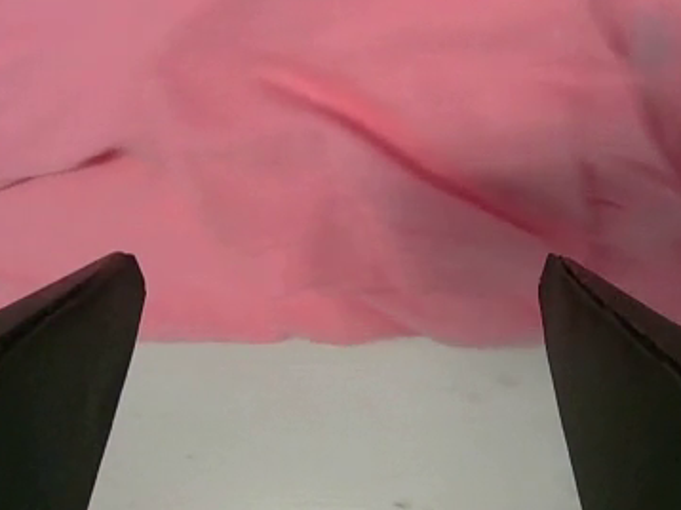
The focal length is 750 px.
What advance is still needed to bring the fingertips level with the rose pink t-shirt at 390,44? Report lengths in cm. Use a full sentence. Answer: Along the gripper's pointing direction, the rose pink t-shirt at 390,44 lies ahead of the fingertips by 11.8 cm.
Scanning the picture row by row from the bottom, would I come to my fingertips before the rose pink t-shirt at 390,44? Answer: Yes.
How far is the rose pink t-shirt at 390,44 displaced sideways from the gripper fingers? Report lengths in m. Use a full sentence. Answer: In the left-right direction, the rose pink t-shirt at 390,44 is displaced from the claw by 0.012 m to the right.
